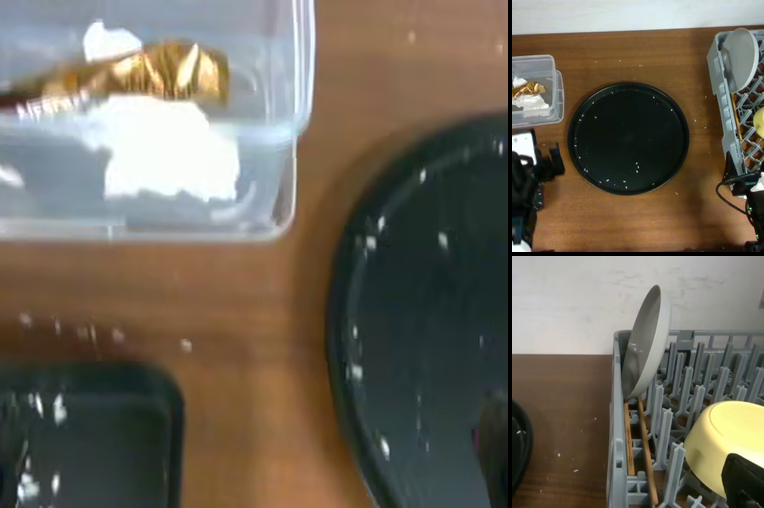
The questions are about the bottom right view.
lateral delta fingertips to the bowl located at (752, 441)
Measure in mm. Right 129 mm.
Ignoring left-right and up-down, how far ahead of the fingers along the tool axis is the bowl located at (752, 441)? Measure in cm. 9.2 cm.
